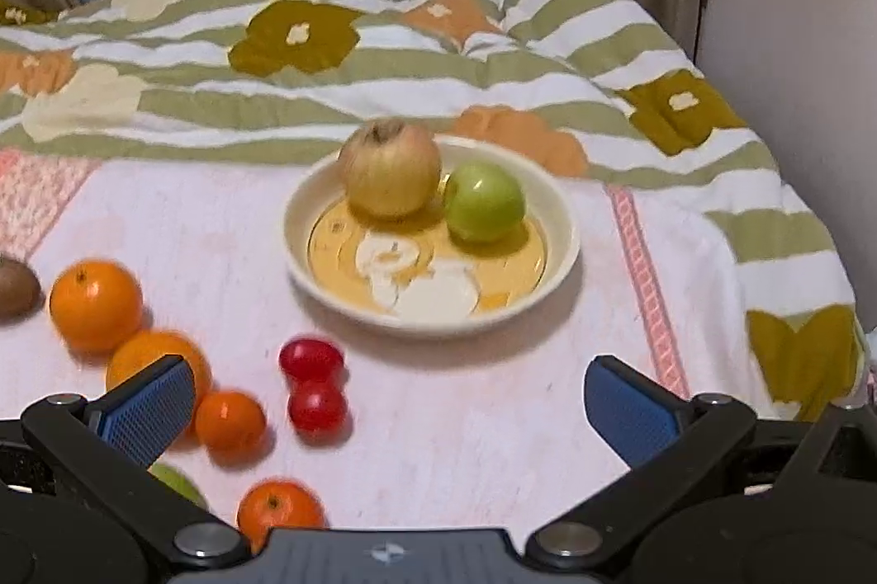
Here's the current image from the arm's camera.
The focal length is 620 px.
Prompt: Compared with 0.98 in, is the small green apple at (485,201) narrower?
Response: no

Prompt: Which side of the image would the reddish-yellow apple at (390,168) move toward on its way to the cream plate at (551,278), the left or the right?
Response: right

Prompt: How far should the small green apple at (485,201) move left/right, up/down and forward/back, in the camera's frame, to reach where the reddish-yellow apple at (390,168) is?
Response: 2.4 in left, 0.9 in up, 0.4 in forward

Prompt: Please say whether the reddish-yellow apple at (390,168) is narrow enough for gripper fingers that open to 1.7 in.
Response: no

